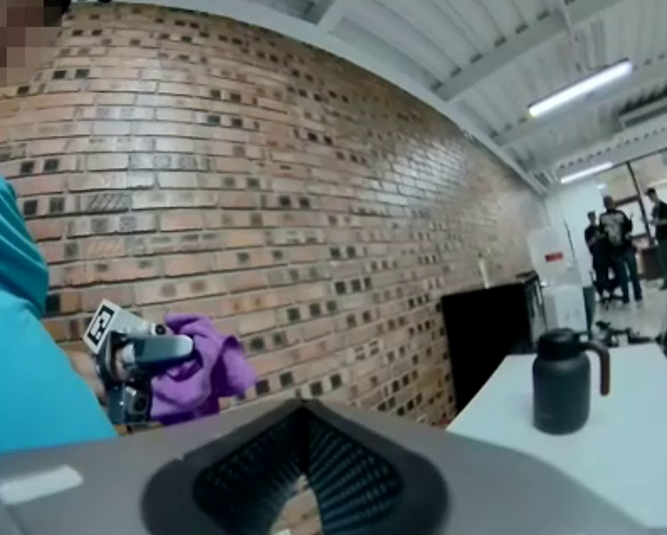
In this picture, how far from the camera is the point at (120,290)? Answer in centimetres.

49.4

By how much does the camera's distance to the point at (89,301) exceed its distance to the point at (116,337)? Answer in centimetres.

22.0

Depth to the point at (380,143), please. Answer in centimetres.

127.0

